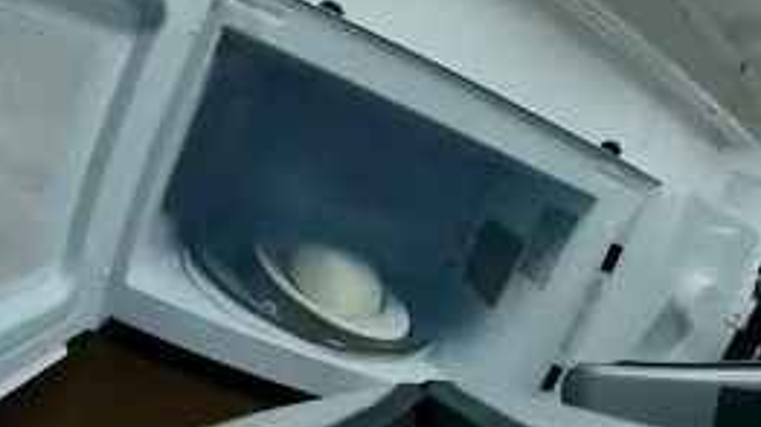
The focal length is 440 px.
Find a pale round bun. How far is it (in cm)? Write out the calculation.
Pixel: (326, 274)
Opposite edges: (289, 263), (381, 300)
Apparent size = √((381 - 289)² + (300 - 263)²) = 99 px
Actual size ≈ 8.0 cm
Depth = focal length × actual size / apparent size = 440 × 8.0 / 99 = 35.6 cm
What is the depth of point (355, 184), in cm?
54.6
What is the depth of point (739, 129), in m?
4.277
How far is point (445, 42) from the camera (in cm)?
352.6
